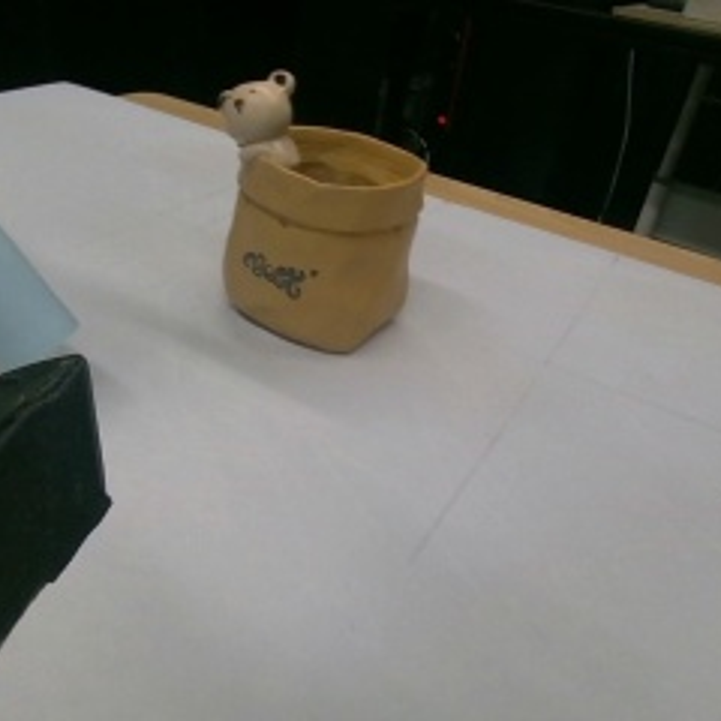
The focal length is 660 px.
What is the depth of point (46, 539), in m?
0.076
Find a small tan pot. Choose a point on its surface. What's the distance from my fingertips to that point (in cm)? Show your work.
Where the fingertips would meet: pixel (416, 398), depth ~ 11.2 cm
Small tan pot: pixel (325, 211), depth ~ 25.0 cm
Forward = object depth - fingertip depth = 25.0 - 11.2 = 13.8 cm
Right of the fingertips ~ -2.4 cm
Down from the fingertips ~ -6.3 cm
Straight-line distance = sqrt(forward**2 + right**2 + down**2) = sqrt(13.8**2 + (-2.4)**2 + (-6.3)**2) = 15.4 cm
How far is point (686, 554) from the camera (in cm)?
21.4
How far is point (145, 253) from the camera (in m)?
0.347
